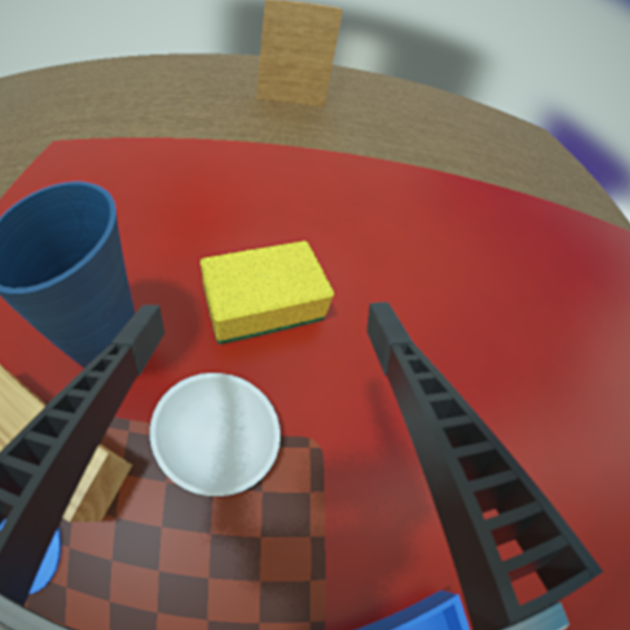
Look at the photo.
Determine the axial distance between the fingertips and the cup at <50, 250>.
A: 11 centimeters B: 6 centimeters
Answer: B
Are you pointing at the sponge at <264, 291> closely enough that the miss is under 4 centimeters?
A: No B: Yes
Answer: B
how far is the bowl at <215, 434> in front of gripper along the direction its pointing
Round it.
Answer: 3 centimeters
